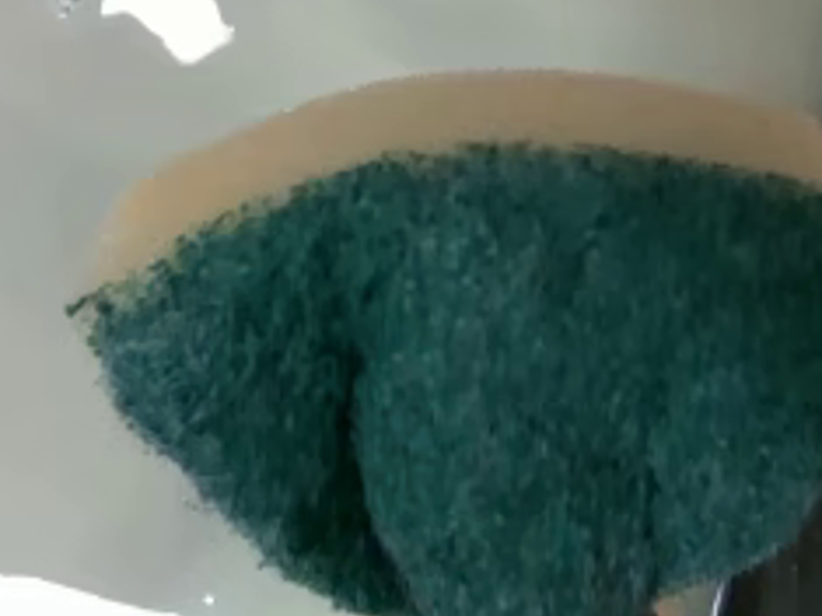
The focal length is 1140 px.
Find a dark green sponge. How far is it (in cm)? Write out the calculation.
Location: (501, 365)
Edges: (286, 571), (683, 162)
Span in pixels = √((683 - 286)² + (571 - 162)²) = 570 px
Actual span ≈ 4.0 cm
Depth = focal length · actual span / span in pixels = 1140 · 4.0 / 570 = 8.0 cm
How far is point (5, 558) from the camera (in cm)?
17.5
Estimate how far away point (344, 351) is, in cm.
7.7
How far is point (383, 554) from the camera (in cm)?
8.1
